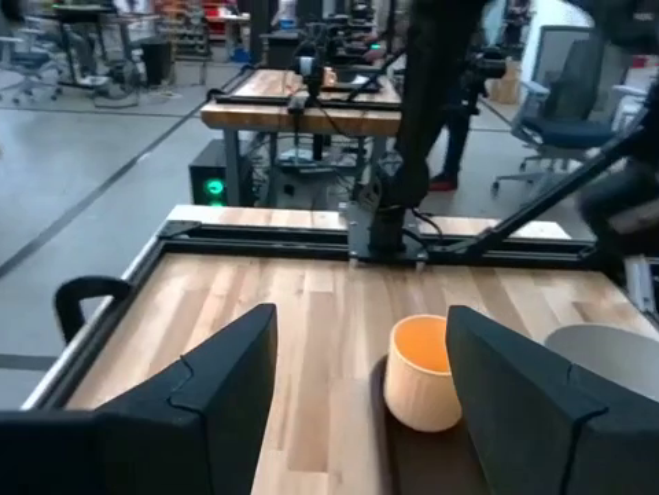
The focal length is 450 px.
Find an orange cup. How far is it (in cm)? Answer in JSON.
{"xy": [422, 399], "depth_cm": 41.6}
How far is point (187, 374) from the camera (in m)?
0.070
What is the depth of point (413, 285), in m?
0.679
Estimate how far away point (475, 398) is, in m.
0.092
